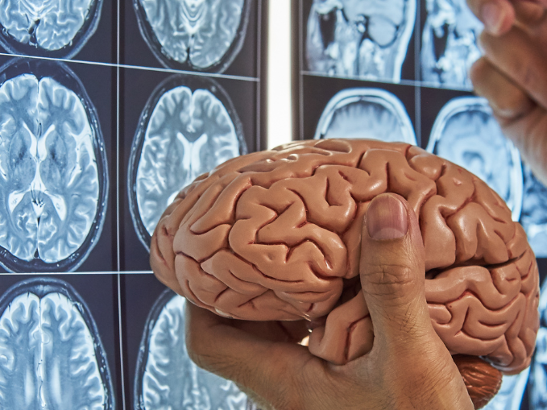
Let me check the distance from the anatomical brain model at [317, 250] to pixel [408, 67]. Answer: roughly 0.217m
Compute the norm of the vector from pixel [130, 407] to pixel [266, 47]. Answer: About 0.190m apart.
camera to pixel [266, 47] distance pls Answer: Estimated at 0.591m.
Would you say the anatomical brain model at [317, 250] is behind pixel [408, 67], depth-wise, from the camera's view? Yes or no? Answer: No
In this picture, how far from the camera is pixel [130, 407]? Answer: Close to 0.554m.
